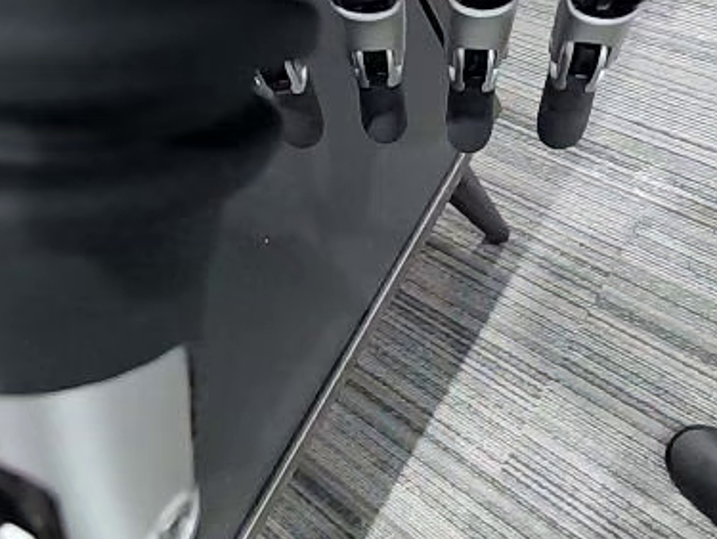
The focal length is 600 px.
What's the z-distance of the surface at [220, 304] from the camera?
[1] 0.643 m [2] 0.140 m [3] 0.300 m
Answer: 3
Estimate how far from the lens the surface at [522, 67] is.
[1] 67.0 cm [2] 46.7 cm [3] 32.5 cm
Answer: 1
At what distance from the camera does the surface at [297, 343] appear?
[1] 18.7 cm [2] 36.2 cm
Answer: 2
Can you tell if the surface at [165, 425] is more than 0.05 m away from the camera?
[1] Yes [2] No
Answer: 1
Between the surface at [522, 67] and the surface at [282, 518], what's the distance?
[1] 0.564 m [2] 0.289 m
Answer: 1
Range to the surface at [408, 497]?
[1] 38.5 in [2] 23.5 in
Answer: 2
